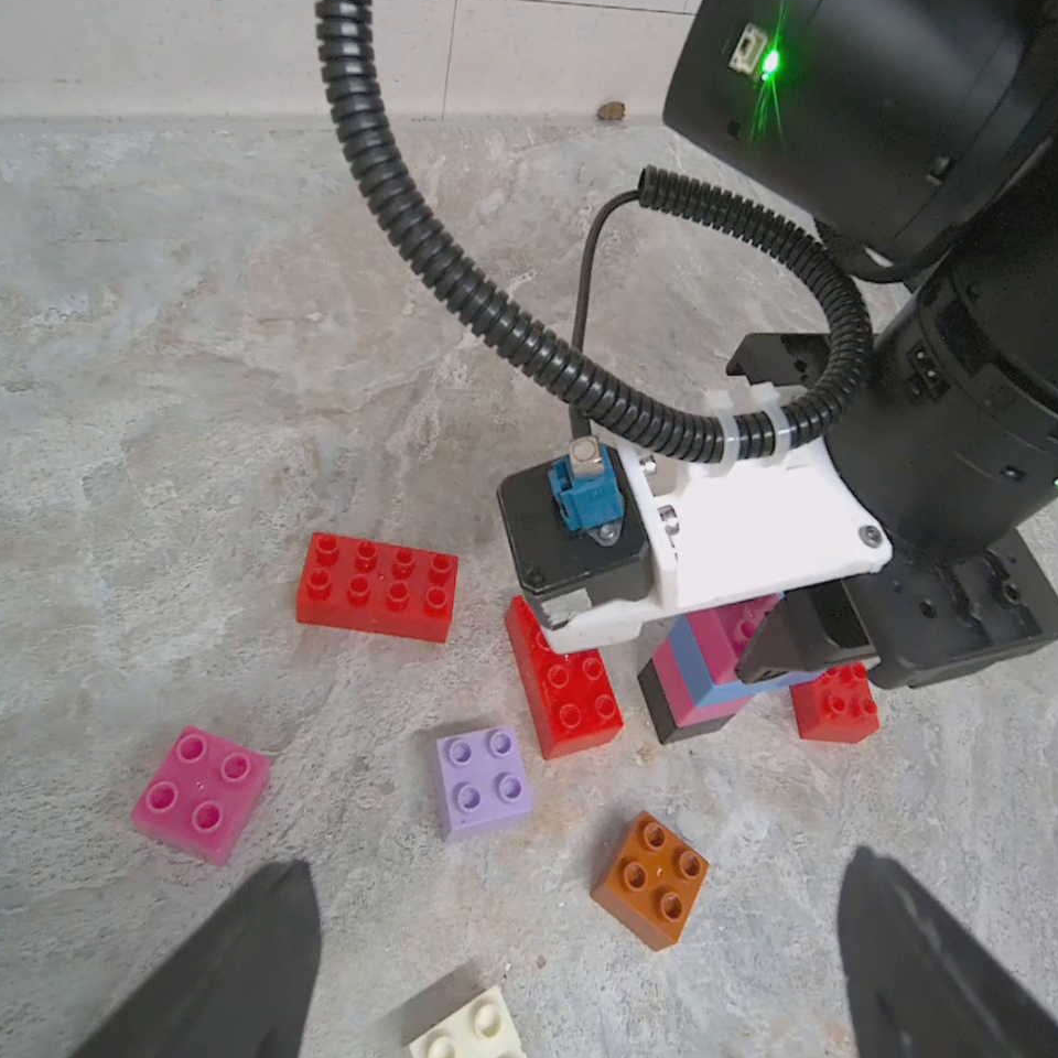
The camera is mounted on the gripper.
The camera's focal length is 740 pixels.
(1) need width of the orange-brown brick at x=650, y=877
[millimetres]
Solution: 32
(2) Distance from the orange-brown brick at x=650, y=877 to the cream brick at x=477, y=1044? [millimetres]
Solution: 75
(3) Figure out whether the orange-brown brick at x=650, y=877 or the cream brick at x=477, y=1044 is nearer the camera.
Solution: cream brick
